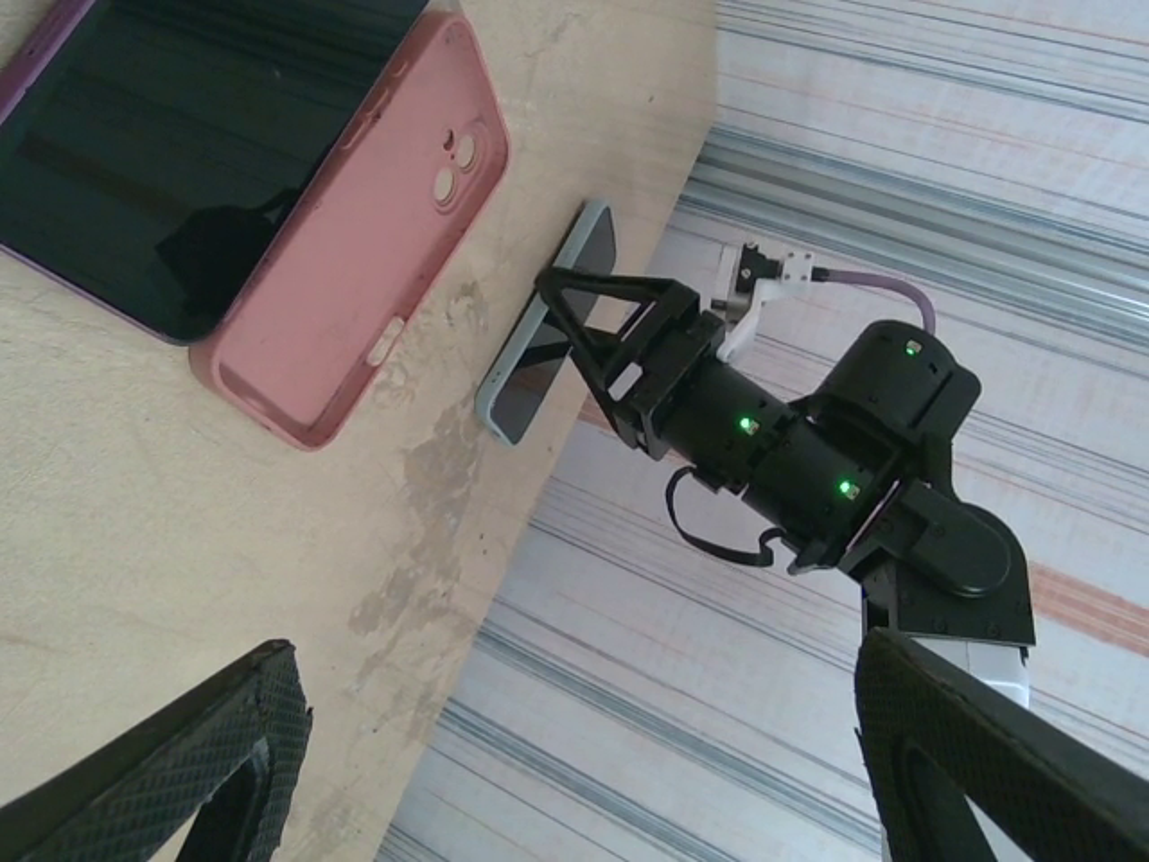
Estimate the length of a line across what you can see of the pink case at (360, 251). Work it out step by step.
Real size ≈ 15.1 cm
Edge pixels: (252, 414), (486, 63)
Apparent size = sqrt((486 - 252)^2 + (414 - 63)^2) = 422 px
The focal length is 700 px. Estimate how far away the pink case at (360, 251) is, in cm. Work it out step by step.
Distance = focal length * real size / apparent size = 700 * 15.1 / 422 = 25.0 cm
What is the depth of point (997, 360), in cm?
58.7
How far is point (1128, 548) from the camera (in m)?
0.539
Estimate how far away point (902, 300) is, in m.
0.612
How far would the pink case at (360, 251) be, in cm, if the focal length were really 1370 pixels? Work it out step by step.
Distance = focal length * real size / apparent size = 1370 * 15.1 / 422 = 49.0 cm
